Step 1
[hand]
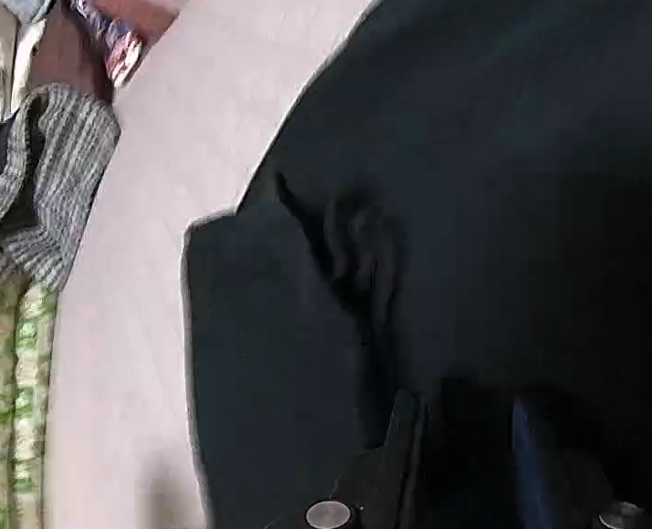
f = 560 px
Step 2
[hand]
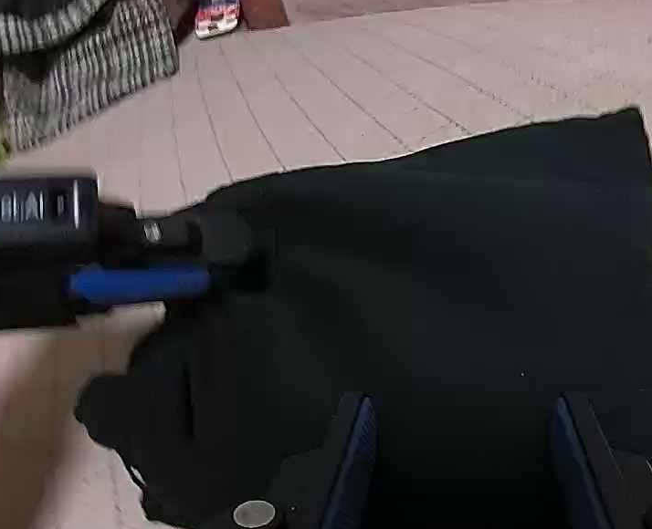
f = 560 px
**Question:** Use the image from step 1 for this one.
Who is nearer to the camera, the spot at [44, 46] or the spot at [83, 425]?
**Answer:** The spot at [83, 425]

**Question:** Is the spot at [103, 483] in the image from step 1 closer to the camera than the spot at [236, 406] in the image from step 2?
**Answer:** No

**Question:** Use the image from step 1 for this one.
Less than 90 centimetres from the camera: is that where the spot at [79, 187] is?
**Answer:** Yes

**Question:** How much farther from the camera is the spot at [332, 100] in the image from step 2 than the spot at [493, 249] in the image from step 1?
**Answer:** 27.5 centimetres

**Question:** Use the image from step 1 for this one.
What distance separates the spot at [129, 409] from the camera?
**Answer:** 36.6 centimetres

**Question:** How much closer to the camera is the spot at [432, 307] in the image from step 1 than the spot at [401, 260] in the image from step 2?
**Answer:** 3.2 centimetres

